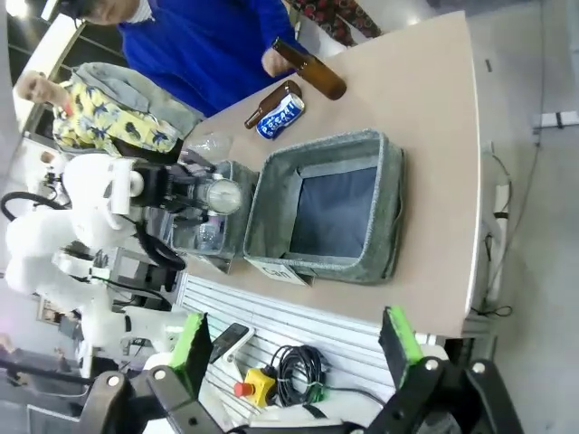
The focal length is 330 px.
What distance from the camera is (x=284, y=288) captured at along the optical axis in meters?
0.639

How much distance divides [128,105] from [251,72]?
613 mm

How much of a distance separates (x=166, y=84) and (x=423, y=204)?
970 mm

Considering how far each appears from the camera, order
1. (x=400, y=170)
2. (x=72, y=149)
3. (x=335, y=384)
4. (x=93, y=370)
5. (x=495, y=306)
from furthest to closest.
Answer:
(x=93, y=370) → (x=72, y=149) → (x=495, y=306) → (x=335, y=384) → (x=400, y=170)

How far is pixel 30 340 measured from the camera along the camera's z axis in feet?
13.563

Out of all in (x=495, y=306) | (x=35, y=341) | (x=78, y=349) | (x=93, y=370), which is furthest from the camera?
(x=35, y=341)

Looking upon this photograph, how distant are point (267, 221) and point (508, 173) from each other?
1078mm

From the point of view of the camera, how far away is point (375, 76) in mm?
609

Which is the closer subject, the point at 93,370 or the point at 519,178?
the point at 519,178

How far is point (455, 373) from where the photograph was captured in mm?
91

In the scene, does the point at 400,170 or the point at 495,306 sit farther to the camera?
the point at 495,306

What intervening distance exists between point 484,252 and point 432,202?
32.84 inches

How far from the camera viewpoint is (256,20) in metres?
0.884

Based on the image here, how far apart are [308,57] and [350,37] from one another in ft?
4.175

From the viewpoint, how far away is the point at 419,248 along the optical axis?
1.487 ft

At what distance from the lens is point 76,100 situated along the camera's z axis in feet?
3.751

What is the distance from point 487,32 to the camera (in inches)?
50.20

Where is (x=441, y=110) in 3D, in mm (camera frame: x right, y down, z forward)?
(251, -188, 477)

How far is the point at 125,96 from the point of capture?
3.940 ft

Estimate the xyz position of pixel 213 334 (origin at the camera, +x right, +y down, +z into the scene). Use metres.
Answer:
(-0.255, 0.362, 1.018)

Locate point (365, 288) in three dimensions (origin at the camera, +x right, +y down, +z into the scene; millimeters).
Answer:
(120, 102, 502)

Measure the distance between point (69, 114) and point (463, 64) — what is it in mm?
1472

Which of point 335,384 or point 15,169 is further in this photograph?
point 15,169
